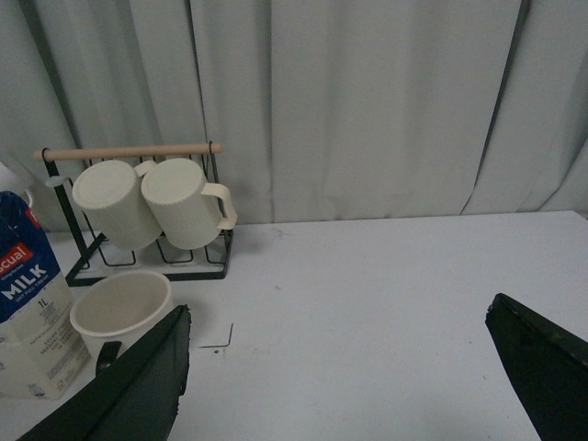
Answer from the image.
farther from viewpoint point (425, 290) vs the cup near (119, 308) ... Point (425, 290)
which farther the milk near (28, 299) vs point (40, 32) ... Point (40, 32)
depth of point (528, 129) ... 541 millimeters
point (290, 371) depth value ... 387 millimeters
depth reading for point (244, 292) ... 497 millimeters
